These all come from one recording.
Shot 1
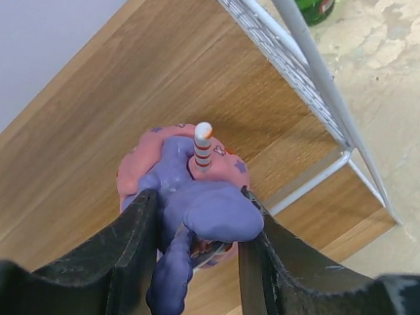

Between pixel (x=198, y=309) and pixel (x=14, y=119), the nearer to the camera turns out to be pixel (x=14, y=119).
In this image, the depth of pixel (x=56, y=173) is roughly 268 mm.
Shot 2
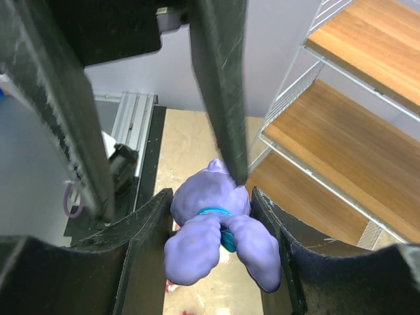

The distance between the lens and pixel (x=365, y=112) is 466 mm.
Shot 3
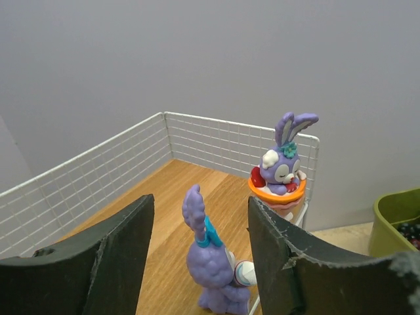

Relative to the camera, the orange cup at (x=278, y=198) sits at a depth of 209 mm.
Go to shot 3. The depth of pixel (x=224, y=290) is 162 mm.
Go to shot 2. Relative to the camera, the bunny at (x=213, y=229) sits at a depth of 82 mm.
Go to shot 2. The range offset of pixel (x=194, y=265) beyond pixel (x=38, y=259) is 33 mm.
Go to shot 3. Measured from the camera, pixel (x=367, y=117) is 581 mm away.
